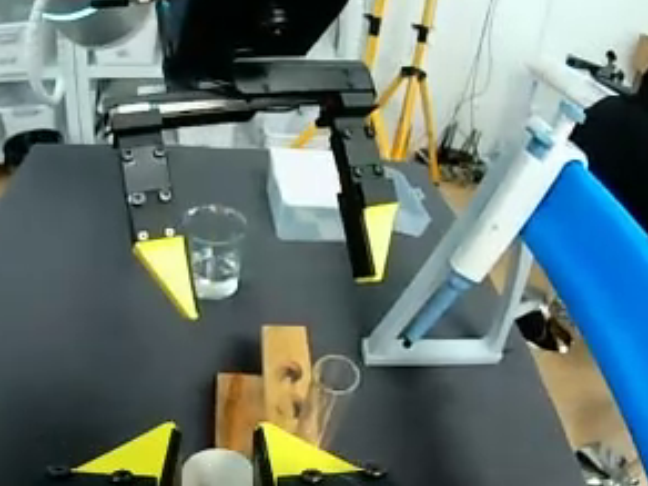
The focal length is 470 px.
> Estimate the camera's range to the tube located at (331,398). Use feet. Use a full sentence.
The z-distance from the camera to the tube located at (331,398) is 0.6 ft.
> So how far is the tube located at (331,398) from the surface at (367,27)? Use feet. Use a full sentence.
In the real scene, the tube located at (331,398) and the surface at (367,27) are separated by 5.8 ft, point to point.
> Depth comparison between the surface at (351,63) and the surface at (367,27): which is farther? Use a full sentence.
Out of the surface at (351,63) and the surface at (367,27), the one further from the camera is the surface at (367,27).
